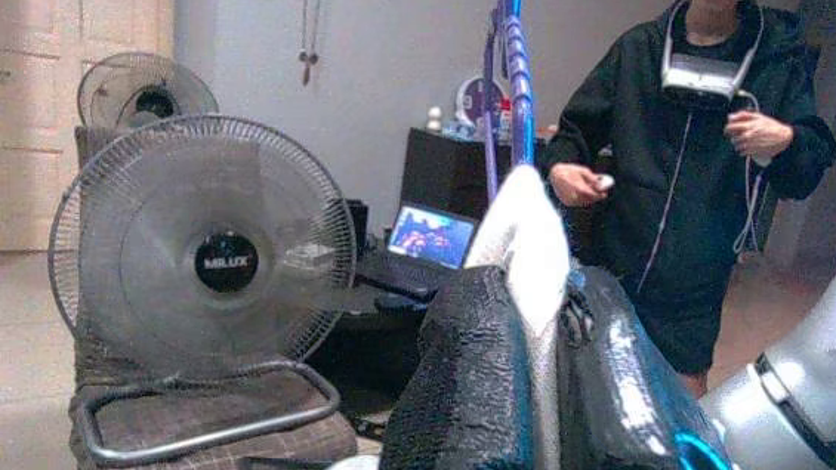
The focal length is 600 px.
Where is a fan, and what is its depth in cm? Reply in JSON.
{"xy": [201, 237], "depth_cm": 96.6}
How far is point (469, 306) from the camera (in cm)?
7.5
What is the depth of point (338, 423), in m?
1.130
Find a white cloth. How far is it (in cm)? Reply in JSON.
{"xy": [521, 237], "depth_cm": 8.6}
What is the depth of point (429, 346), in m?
0.074
